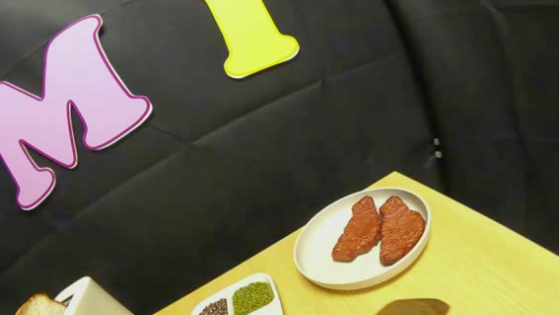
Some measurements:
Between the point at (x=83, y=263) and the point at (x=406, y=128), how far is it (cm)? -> Roughly 82.4 centimeters.
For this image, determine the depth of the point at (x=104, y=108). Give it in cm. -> Approximately 53.5 centimeters.
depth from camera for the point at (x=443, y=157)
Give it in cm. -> It's 78.4 centimeters away.
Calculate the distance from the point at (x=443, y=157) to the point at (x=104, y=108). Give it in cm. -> About 82.6 centimeters, straight-line.
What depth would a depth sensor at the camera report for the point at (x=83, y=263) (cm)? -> Depth: 53.6 centimeters.
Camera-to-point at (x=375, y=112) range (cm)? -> Somewhere near 71.0 centimeters.
